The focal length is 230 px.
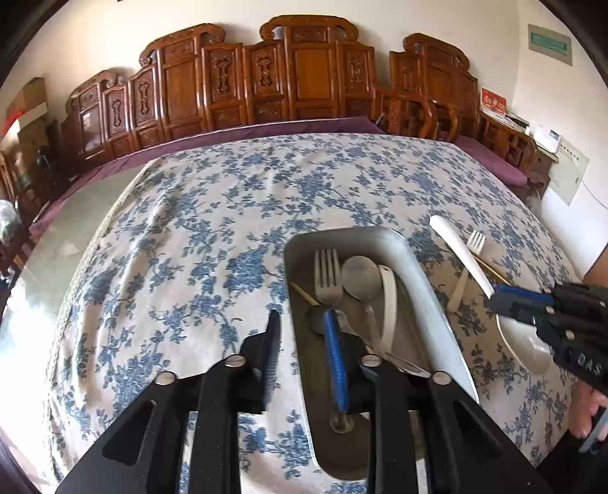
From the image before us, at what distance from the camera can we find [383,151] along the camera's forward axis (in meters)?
0.506

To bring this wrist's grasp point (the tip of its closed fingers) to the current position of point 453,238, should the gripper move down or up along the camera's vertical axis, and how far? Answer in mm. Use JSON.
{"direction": "up", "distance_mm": 51}

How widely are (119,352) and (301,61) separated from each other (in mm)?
1346

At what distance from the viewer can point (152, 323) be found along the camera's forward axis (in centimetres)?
21.4

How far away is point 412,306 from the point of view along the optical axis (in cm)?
21.3

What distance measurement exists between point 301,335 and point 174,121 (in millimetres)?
1335

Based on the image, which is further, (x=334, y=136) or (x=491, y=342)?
(x=334, y=136)

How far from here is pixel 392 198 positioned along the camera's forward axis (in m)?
0.358

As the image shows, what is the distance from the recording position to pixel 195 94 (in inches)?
36.20

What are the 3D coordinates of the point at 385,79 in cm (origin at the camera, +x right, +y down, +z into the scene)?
(47.0, -103.3, 99.5)

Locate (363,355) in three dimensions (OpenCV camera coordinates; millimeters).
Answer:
(24, 39, 85)

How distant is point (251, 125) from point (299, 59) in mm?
457

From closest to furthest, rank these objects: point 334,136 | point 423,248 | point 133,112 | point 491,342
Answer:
1. point 491,342
2. point 423,248
3. point 334,136
4. point 133,112

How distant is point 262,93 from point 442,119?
0.880 meters

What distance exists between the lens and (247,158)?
1.572 ft

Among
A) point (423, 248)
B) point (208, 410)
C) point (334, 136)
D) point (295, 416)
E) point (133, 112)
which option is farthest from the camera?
point (133, 112)

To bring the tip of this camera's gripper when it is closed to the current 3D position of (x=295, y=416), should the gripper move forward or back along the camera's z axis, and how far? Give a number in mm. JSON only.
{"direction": "forward", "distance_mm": 30}

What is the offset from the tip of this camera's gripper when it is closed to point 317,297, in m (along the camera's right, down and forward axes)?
(0.014, 0.004, 0.102)

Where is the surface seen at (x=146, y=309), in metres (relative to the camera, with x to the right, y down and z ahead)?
(-0.186, 0.061, 0.226)

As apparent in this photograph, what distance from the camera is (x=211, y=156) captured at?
1.635ft

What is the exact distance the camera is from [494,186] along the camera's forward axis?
43.5 cm

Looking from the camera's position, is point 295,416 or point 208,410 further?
point 295,416

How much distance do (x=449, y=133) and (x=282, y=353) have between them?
0.951 meters

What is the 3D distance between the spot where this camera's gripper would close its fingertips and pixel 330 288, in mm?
108

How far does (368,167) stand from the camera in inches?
17.45

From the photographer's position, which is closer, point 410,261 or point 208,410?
point 208,410

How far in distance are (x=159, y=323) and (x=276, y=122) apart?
116.5 centimetres
